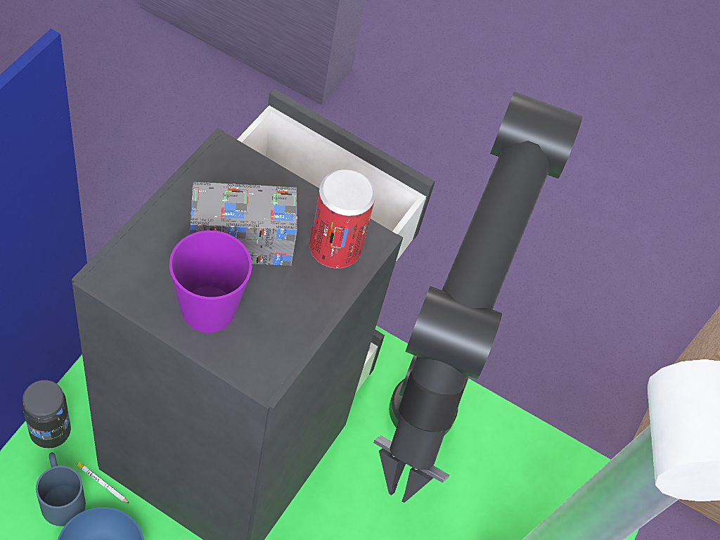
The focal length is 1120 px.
Depth order question: does the pencil seen at (102, 482) come after the can seen at (341, 218) going away from the camera?
Yes.

What depth would a depth sensor at the camera report for the spot at (20, 273)? (Unit: m)
Approximately 2.21 m.

quick q: the cup seen at (209, 275) under 2 m from the cam?
Yes.

Need the closer of the spot at (91, 530) and the spot at (714, 9) to the camera.
The spot at (91, 530).

Which of the spot at (667, 359) and the mug seen at (60, 493) is the camera farther from?
The spot at (667, 359).

How far is the spot at (68, 277) from where the picture was taken? (Unit: m)
Approximately 2.43 m.

In terms of depth, which comes first from the camera: the spot at (238, 309) or the spot at (563, 61)?
The spot at (238, 309).

